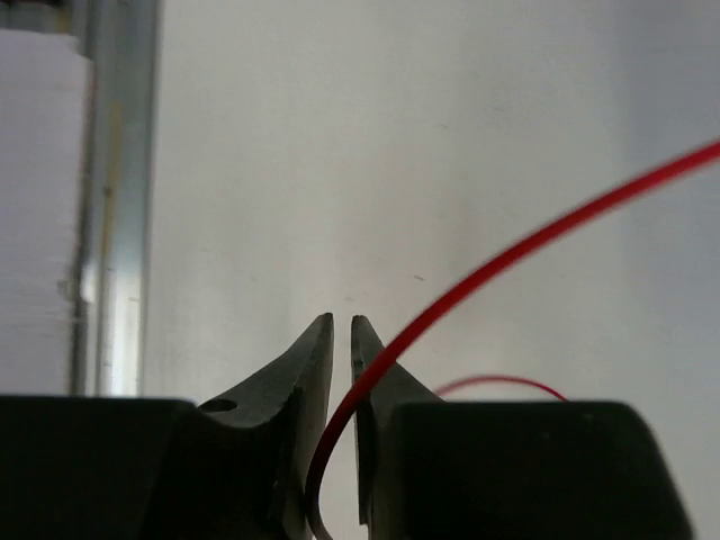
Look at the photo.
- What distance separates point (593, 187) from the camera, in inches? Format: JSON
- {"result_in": 13.3}
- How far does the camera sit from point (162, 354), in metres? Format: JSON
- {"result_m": 0.285}
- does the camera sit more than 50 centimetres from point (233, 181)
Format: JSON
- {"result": false}
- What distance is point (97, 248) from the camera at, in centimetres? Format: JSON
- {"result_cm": 28.4}
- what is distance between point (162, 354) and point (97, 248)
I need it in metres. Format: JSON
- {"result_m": 0.081}
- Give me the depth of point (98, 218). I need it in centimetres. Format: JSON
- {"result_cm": 28.6}
